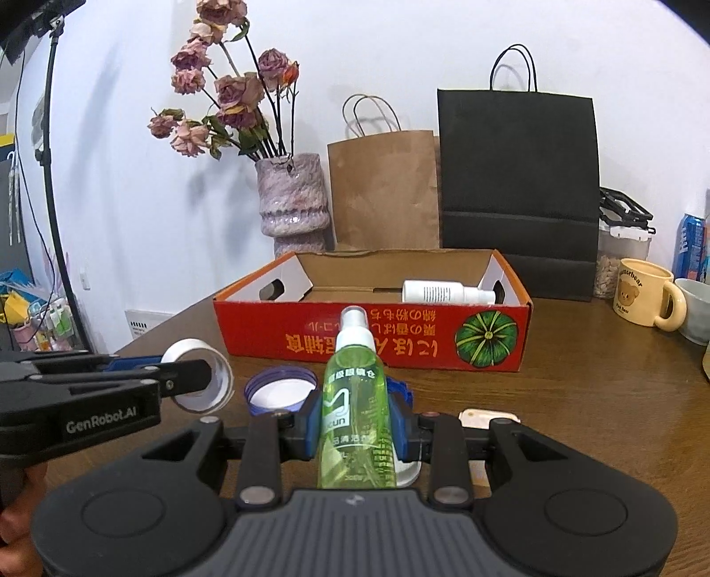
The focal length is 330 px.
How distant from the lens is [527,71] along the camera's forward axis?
40.3cm

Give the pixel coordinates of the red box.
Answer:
(377, 331)

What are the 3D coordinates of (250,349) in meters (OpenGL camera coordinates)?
(-0.120, -0.032, -0.359)

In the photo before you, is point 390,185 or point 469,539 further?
point 390,185

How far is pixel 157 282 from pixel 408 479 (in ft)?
3.466

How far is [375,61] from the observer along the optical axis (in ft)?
1.600

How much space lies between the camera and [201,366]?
17.0cm

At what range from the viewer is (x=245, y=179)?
0.693 metres

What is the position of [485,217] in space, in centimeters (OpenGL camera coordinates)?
(19.4, 15.5, -45.3)

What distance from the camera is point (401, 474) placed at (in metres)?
0.187

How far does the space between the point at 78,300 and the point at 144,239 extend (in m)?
0.883

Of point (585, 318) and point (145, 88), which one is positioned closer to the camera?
point (585, 318)

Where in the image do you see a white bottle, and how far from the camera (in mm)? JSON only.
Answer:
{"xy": [446, 292], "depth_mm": 315}

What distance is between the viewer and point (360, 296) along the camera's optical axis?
517 millimetres

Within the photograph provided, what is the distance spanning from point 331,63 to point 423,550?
0.727 metres

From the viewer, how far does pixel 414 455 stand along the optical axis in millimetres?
93

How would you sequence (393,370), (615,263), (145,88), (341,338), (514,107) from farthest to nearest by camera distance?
(145,88), (615,263), (514,107), (393,370), (341,338)

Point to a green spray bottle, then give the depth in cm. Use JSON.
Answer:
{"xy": [355, 399], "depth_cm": 12.4}

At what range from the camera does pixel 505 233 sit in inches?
17.70

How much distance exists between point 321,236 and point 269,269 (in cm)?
19.2
